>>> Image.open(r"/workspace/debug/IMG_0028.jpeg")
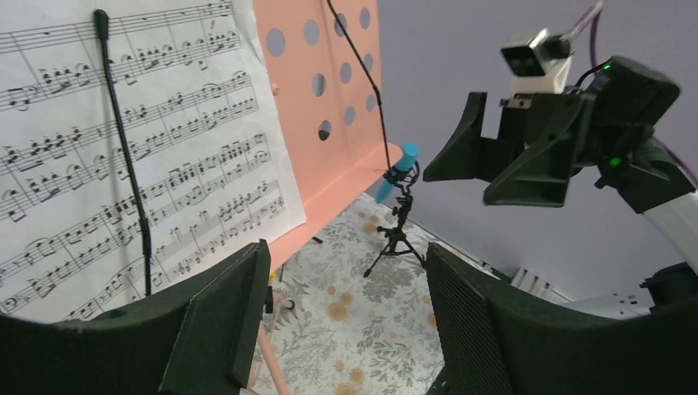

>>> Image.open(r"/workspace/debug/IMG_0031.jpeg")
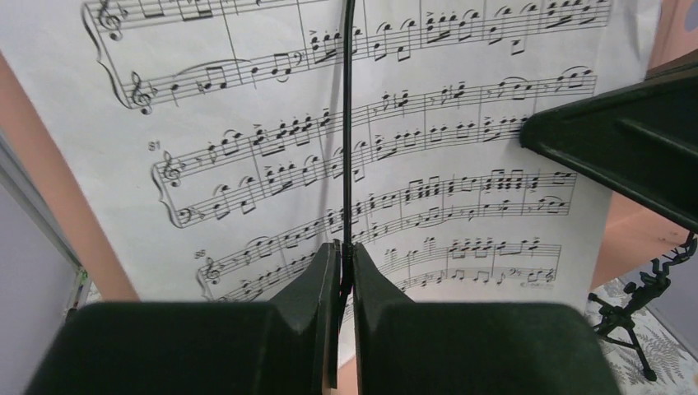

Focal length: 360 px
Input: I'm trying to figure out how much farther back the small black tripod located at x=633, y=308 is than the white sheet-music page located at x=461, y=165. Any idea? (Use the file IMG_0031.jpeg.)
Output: 16.8 inches.
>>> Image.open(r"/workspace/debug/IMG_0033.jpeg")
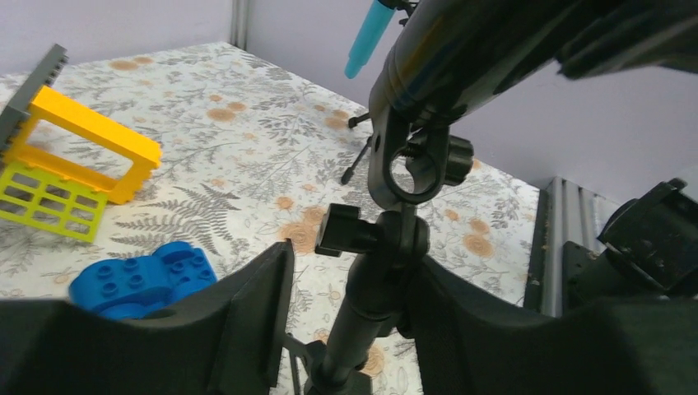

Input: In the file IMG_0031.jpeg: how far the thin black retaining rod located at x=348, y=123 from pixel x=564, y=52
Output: 3.7 inches.
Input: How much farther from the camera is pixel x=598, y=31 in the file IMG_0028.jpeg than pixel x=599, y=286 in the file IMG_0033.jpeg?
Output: 10.3 inches.
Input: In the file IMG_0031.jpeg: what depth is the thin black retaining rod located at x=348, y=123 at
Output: 5.4 inches.
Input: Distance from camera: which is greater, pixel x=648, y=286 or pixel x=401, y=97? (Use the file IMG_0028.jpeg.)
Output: Pixel x=401, y=97.
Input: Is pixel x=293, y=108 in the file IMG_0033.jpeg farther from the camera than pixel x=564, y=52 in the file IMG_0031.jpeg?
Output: Yes.
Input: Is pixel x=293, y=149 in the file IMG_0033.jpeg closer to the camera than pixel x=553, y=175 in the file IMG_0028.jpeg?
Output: No.
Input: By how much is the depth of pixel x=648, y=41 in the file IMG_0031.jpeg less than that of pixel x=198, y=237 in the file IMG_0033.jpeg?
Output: 7.9 inches.
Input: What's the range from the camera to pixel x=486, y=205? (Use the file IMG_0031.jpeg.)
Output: 7.1 inches.
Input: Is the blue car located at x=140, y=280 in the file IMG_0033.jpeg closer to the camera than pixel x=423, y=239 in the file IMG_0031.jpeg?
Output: No.
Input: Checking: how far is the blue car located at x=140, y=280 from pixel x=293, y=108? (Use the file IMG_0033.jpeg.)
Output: 16.3 inches.
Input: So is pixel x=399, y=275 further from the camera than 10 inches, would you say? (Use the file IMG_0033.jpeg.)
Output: No.
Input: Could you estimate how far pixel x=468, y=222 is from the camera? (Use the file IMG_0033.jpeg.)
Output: 18.5 inches.
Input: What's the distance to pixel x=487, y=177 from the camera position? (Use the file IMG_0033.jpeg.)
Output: 22.9 inches.
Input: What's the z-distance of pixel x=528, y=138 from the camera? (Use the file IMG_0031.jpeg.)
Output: 5.9 inches.
